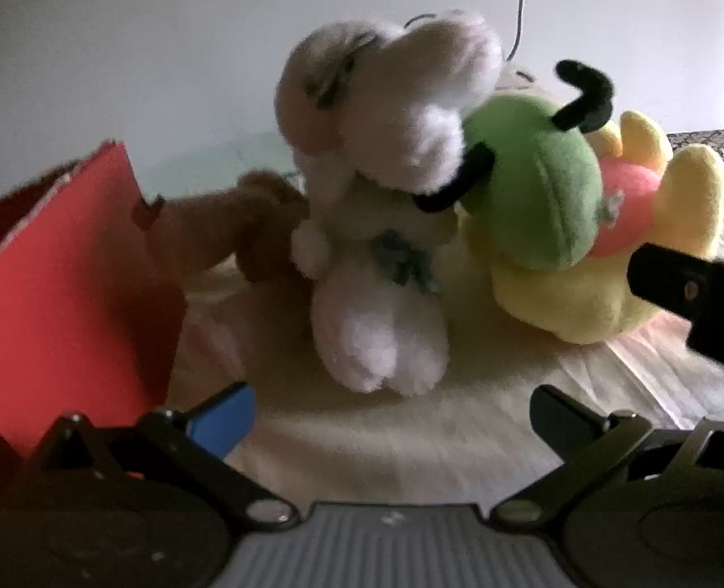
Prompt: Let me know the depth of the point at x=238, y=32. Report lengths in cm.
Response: Around 52.1cm.

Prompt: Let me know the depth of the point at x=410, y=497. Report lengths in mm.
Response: About 177mm from the camera.

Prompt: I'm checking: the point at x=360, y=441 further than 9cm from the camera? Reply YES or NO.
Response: YES

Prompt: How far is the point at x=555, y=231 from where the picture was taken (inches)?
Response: About 7.8in.

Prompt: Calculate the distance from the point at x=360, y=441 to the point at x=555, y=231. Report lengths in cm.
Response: Around 14.6cm.

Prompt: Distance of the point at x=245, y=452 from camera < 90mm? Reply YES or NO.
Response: NO

